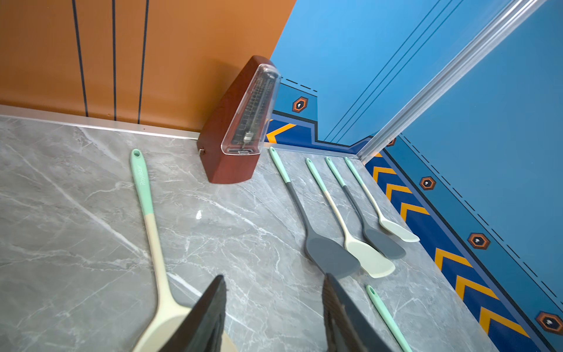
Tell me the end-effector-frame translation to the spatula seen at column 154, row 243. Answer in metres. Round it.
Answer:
left 0.15 m, down 0.10 m, forward 0.12 m
